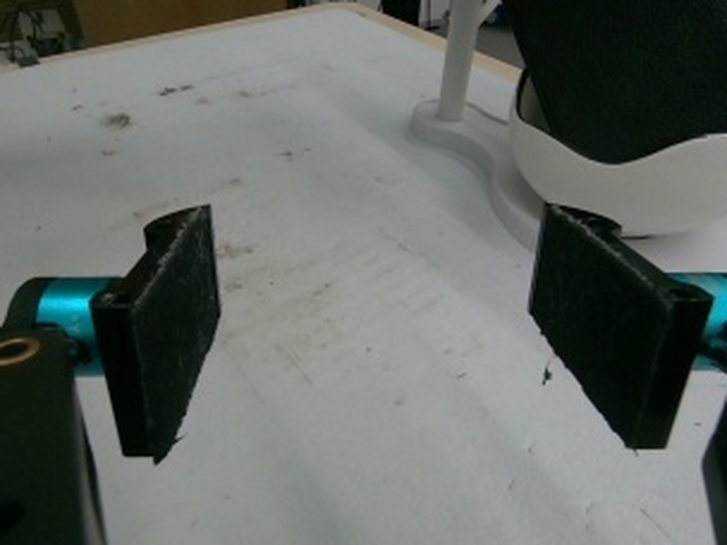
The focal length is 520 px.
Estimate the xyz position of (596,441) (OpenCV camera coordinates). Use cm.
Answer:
(9.5, 6.9, 21.7)

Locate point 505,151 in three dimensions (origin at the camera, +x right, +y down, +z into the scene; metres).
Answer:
(0.098, -0.084, 0.366)

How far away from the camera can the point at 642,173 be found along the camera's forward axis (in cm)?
24.4

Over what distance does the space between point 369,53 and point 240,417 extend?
445 millimetres

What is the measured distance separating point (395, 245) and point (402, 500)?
0.153 m

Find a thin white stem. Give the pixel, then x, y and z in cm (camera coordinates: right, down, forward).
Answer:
(455,56), at (6.6, -15.6, 37.7)

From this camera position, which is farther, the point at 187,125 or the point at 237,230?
the point at 187,125

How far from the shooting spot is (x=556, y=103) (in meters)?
0.272

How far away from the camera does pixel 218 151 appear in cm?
38.7

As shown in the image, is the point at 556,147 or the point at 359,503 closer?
the point at 359,503

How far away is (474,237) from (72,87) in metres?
0.405

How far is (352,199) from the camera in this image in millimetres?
344

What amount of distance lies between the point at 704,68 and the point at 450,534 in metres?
0.228

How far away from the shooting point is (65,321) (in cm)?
7.8

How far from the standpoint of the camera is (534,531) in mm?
189

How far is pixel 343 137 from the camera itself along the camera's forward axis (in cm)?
40.9

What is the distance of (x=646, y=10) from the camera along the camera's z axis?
237 mm

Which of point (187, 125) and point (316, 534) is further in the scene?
point (187, 125)
